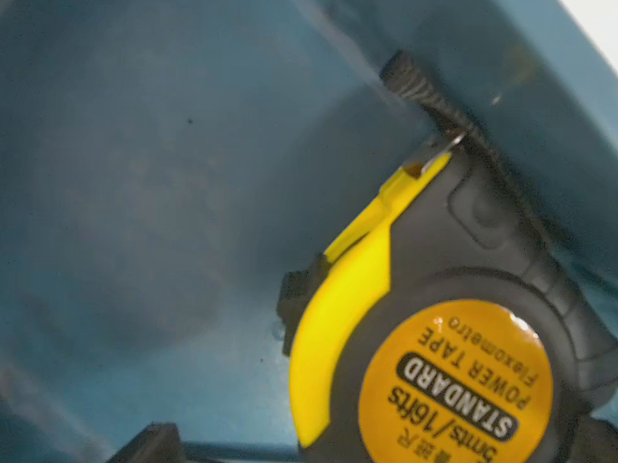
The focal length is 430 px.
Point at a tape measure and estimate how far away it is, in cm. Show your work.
Location: (453, 352)
Opposite edges: (300, 445), (561, 269)
Size in pixels = √((561 - 300)² + (445 - 269)²) = 315 px
Physical size ≈ 6.2 cm
Depth = focal length × physical size / size in pixels = 430 × 6.2 / 315 = 8.5 cm
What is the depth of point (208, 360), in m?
0.127
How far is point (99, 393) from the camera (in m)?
0.127
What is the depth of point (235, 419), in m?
0.130
